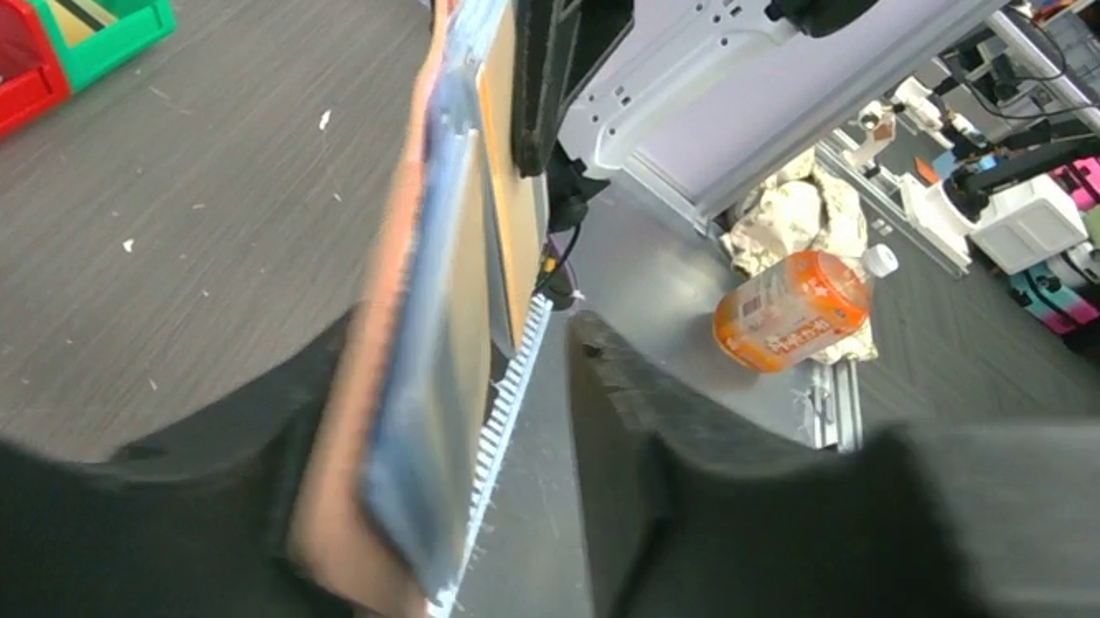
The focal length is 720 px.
How far off is the orange bottle from whoever took this picture, in centimeters? Number only. -> 75.6
Looking at the orange bottle, how wide is it, in centimeters? Number only. -> 10.3
What's the real length of the orange bottle, longest dimension, in centimeters? Number only. -> 20.5
